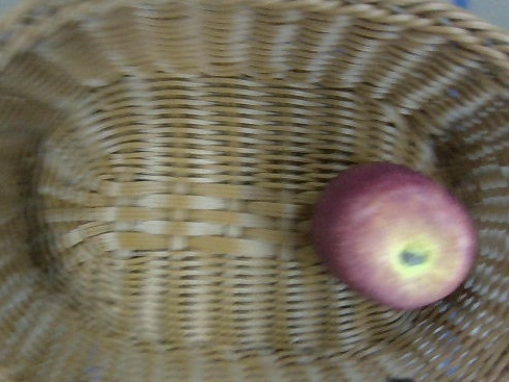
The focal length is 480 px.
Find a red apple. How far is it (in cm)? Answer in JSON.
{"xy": [396, 235], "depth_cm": 23.6}
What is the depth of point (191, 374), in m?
0.287
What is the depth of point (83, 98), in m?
0.277
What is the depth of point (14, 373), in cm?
24.4
